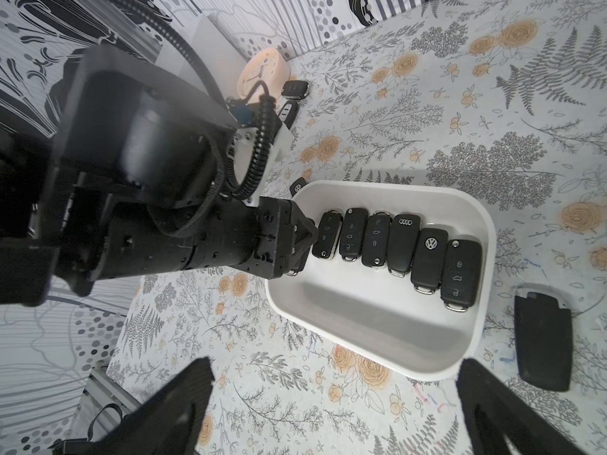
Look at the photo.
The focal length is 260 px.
If the clock were moved slightly rightward in the frame, would it get farther from the car key at (407, 223) in the image?
a. no b. yes
a.
To set a cup at the far left of the pair in the image, next to which object should it go, the car key at (407, 223) or the clock?
a. the car key b. the clock
b.
If the camera moved only as far as the car key at (407, 223) is away, would it still fall short of the clock?
a. yes b. no
a.
